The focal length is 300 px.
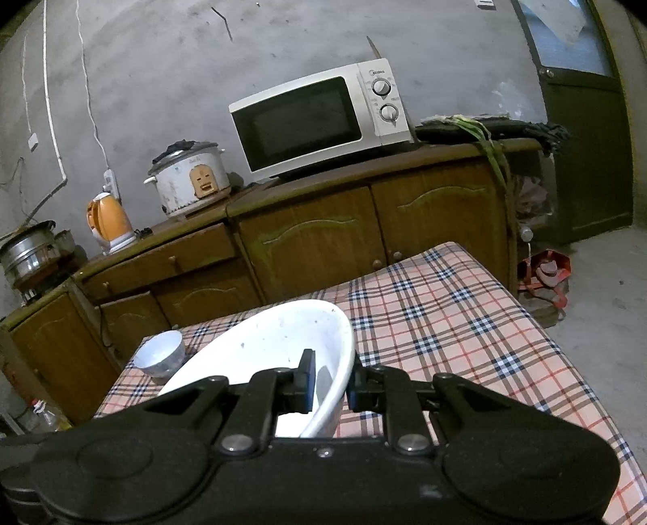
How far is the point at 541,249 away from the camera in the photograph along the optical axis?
96.8 cm

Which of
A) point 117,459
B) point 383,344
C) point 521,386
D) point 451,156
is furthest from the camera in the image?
point 451,156

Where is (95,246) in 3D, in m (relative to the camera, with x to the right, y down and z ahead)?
(-1.353, -0.215, 1.393)

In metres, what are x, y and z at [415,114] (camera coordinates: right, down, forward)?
(0.372, -0.692, 1.059)

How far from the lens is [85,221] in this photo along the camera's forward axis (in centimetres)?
132.4

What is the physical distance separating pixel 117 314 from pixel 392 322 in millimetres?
1036

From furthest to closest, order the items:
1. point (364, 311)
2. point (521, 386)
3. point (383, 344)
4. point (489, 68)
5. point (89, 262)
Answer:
point (89, 262), point (489, 68), point (364, 311), point (383, 344), point (521, 386)

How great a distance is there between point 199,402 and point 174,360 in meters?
0.57

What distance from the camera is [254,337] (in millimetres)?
196

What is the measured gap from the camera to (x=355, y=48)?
0.95 m

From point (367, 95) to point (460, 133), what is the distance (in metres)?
0.27

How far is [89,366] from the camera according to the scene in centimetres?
98.4

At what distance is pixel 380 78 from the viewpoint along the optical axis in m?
0.66

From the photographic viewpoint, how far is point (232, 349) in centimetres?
19.6

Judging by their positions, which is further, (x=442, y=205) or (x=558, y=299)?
(x=558, y=299)

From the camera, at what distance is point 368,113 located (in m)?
0.71

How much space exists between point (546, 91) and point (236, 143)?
150.8 centimetres

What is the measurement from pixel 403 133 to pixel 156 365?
0.83 meters

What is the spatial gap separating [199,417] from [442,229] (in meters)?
0.81

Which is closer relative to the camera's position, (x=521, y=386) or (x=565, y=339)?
(x=521, y=386)

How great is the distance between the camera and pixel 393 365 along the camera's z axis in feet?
1.49

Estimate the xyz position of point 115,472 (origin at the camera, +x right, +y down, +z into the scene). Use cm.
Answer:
(-4.0, 3.6, 3.8)

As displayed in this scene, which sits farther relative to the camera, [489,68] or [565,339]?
[489,68]
